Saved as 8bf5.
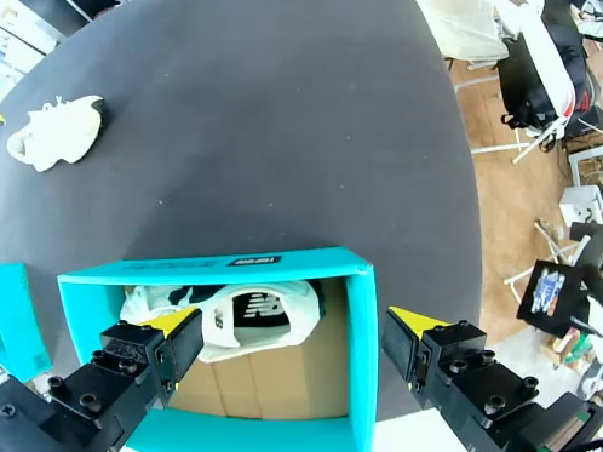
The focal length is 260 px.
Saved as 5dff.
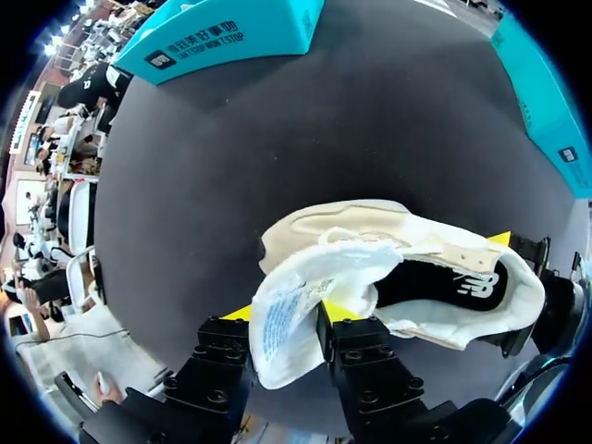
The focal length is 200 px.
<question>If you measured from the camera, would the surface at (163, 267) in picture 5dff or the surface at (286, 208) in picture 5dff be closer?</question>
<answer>surface at (286, 208) in picture 5dff</answer>
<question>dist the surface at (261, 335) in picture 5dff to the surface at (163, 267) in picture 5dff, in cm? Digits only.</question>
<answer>28.2</answer>
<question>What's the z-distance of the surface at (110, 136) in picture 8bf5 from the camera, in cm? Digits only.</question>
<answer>34.6</answer>
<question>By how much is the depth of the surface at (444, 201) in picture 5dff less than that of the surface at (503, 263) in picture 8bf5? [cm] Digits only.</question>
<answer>94.7</answer>
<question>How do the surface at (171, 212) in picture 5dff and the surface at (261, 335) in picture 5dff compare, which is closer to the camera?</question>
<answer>surface at (261, 335) in picture 5dff</answer>
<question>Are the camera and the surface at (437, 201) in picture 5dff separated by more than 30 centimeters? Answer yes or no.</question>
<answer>No.</answer>
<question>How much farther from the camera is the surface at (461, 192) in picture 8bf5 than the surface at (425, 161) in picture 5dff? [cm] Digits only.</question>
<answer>16.6</answer>
